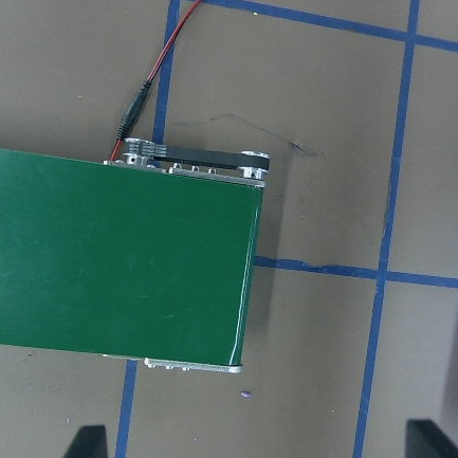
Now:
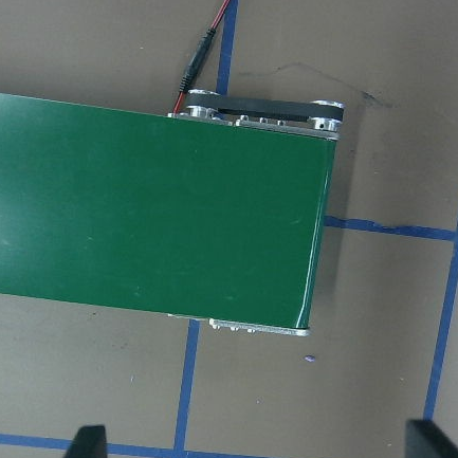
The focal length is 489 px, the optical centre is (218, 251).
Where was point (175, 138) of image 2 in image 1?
[110, 184]
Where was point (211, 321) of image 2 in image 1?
[146, 360]
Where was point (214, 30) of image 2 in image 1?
[150, 82]
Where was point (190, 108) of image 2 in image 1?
[126, 155]
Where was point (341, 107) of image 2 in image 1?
[267, 157]
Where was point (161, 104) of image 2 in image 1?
[98, 151]
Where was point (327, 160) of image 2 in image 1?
[255, 206]
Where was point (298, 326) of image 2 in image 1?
[231, 363]
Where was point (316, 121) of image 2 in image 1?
[244, 170]
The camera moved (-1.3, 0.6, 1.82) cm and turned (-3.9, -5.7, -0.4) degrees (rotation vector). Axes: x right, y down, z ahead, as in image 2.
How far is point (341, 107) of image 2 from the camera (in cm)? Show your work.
In image 1: (267, 157)
Lens distortion: small
Corrected for the turn = (267, 157) rotated by (3.9, 5.7, 0.4) degrees = (319, 121)
Shift in x = 319 - 341 = -22 px
Pixels from centre = 319 - 218 = 101 px
Depth = (focal length * move right - pixels from centre * move ahead) / shift = (489 * (-1.3) - 101 * 1.82) / (-22) = (-635.7 - 183.82) / (-22) = -819.52 / (-22) = 37.3 cm
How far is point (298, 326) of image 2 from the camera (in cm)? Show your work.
In image 1: (231, 363)
Lens distortion: small
Corrected for the turn = (231, 363) rotated by (3.9, 5.7, 0.4) degrees = (279, 329)
Shift in x = 279 - 298 = -19 px
Pixels from centre = 279 - 218 = 61 px
Depth = (focal length * move right - pixels from centre * move ahead) / shift = (489 * (-1.3) - 61 * 1.82) / (-19) = (-635.7 - 111.02) / (-19) = -746.72 / (-19) = 39.3 cm
